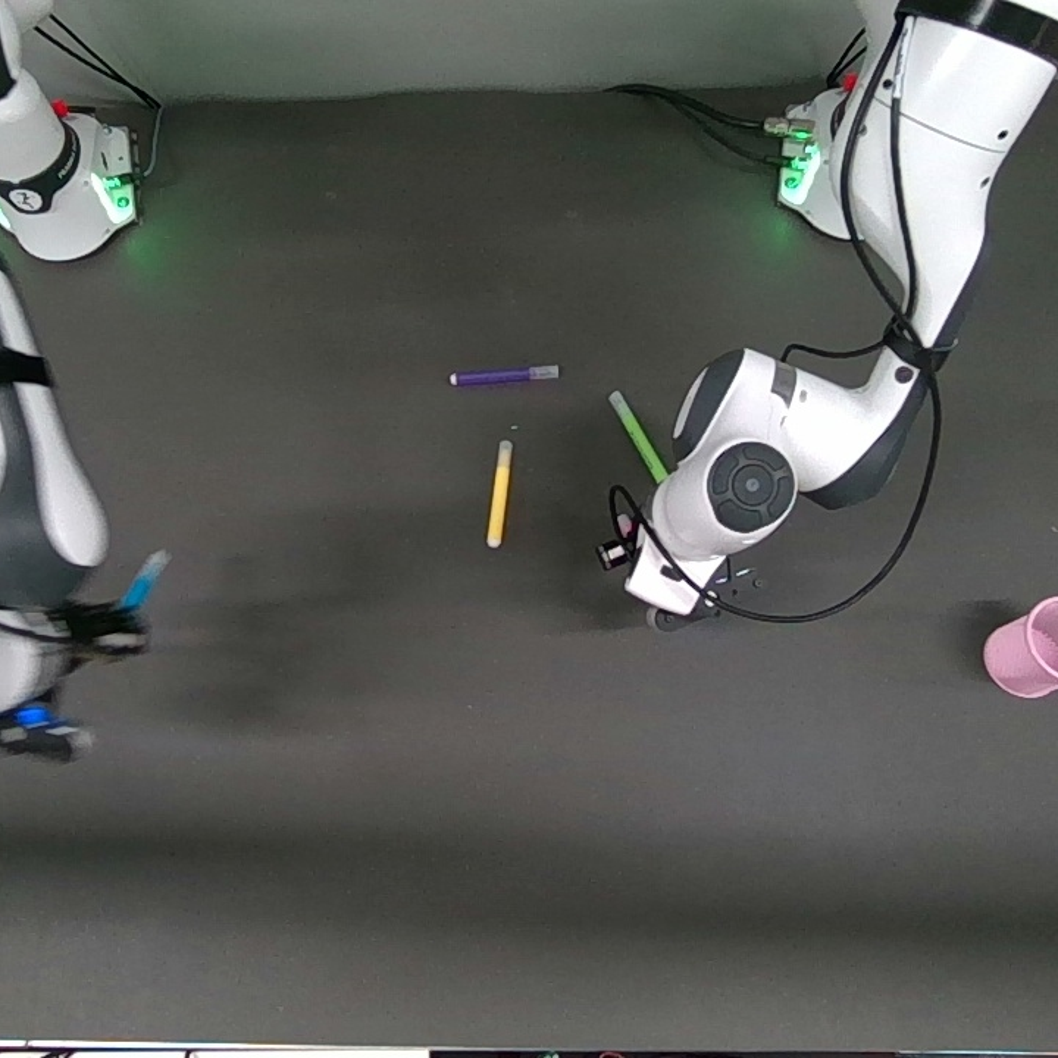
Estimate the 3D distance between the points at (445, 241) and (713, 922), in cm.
85.8
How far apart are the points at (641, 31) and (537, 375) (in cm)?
49.2
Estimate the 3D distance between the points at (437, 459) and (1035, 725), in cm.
70.6
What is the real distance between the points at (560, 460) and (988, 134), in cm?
59.0
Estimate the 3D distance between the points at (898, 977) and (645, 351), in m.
0.728
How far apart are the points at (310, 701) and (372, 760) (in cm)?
9.4
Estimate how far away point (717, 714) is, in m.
1.025
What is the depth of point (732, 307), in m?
1.198
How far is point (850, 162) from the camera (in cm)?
66.0
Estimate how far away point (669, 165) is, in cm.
127.9
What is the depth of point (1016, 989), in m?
0.923
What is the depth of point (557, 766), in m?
1.016
